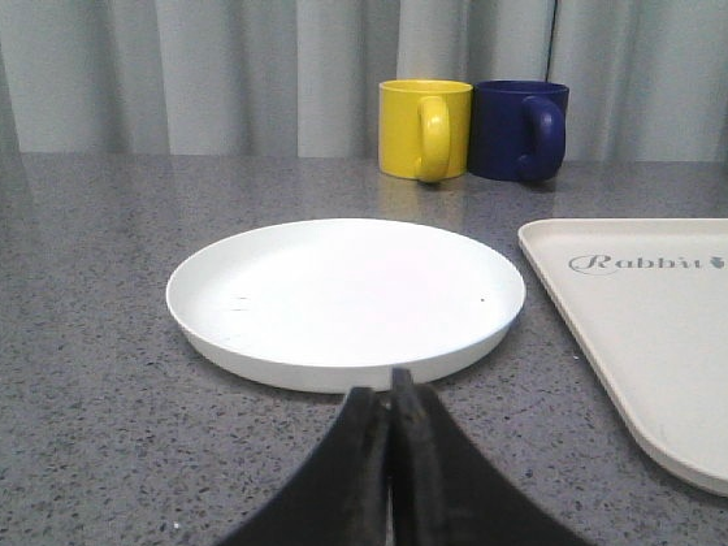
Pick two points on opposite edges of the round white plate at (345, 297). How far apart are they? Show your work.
Real size ≈ 17.1 cm
Edge pixels: (167, 306), (523, 306)
Size in pixels = 523 − 167 = 356 px
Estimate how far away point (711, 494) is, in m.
0.22
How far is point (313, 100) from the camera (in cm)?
64.8
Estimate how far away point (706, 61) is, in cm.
63.4
